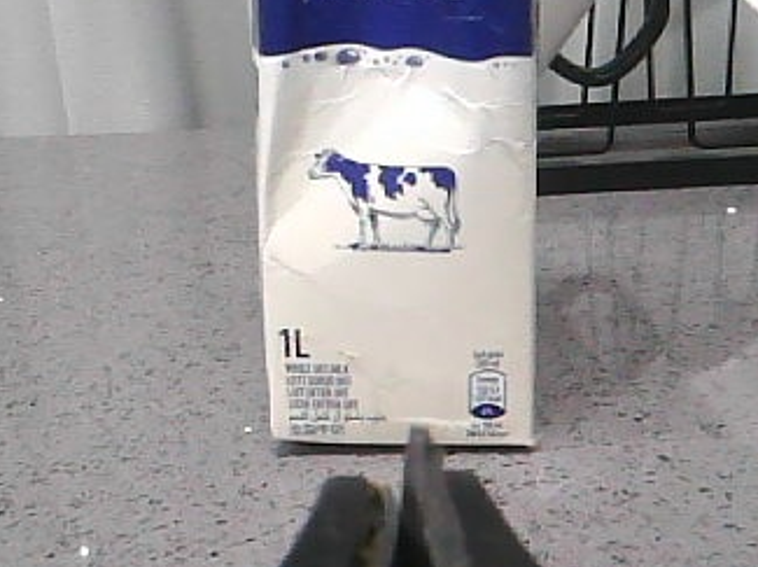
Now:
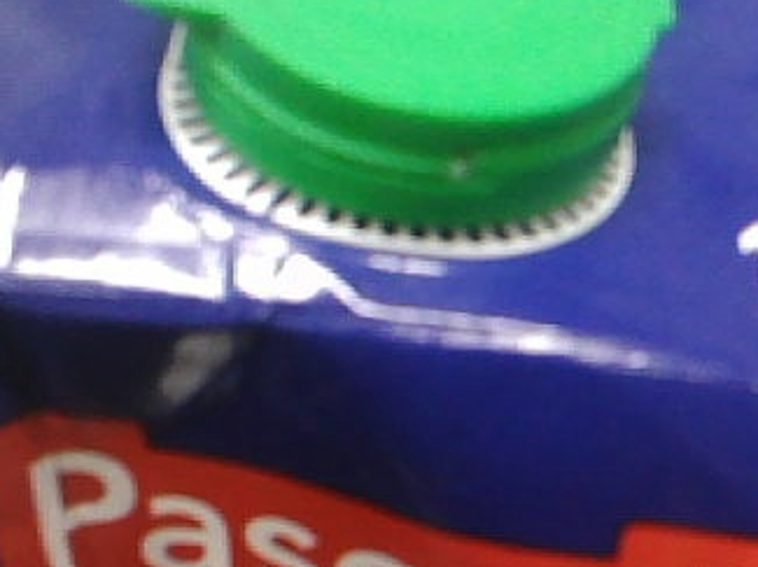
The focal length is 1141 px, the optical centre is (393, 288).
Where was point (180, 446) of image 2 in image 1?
out of view
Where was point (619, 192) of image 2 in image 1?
out of view
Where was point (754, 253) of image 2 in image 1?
out of view
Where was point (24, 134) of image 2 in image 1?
out of view
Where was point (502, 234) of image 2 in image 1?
out of view
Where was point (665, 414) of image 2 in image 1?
out of view
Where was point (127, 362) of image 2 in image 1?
out of view
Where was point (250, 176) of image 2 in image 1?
out of view
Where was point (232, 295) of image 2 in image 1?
out of view
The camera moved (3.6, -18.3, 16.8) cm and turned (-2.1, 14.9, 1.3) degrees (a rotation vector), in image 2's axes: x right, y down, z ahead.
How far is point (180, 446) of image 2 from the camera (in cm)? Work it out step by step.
Same point in image 1: out of view, so can't triangulate
Estimated depth ≈ 6.4 cm
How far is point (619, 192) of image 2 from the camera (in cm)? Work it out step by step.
Same point in image 1: out of view, so can't triangulate
Estimated depth ≈ 6.4 cm
